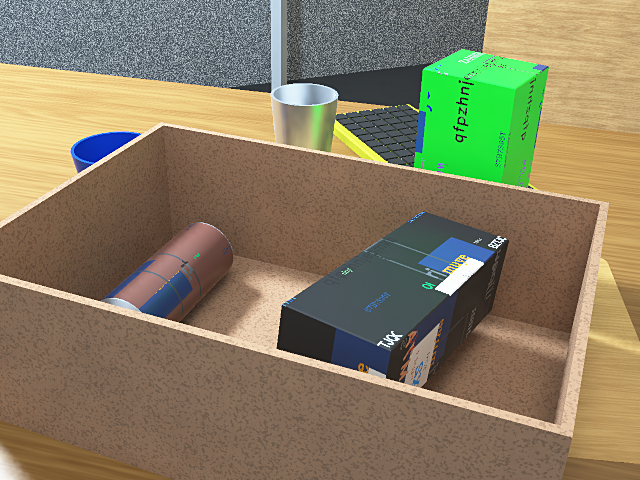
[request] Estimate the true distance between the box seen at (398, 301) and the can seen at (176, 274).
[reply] It's about 20.5 cm.
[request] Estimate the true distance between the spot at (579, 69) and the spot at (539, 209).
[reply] It's about 128.0 cm.
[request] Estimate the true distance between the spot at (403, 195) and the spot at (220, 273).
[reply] It's about 16.5 cm.
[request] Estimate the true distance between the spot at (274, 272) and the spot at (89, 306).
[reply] It's about 26.8 cm.
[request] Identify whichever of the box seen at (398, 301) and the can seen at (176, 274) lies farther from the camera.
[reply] It would be the can.
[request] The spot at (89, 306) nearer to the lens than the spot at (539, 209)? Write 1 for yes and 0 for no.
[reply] 1
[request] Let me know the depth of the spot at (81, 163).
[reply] 71.3 cm.
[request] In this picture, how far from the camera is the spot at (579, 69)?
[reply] Looks like 173.8 cm.
